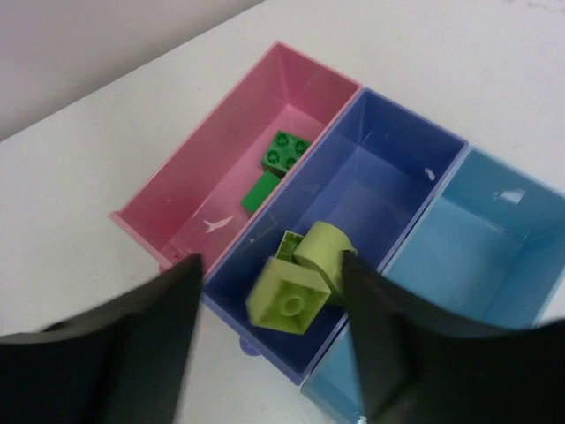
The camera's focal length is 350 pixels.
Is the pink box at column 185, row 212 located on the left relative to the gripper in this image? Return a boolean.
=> true
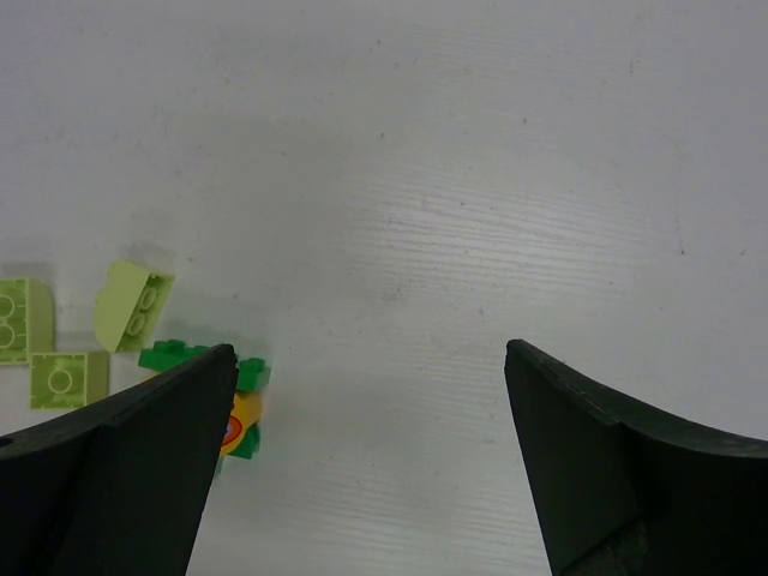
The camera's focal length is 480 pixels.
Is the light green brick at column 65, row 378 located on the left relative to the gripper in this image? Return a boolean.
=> true
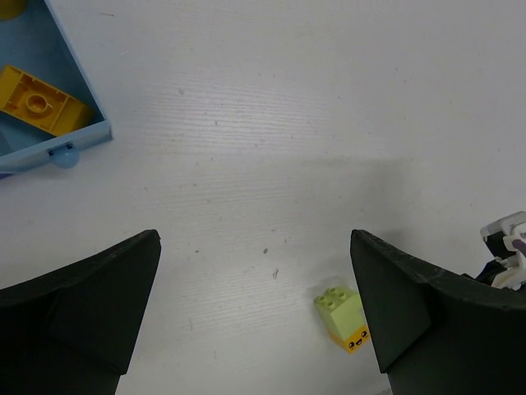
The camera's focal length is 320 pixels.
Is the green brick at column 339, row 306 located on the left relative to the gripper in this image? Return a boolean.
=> false
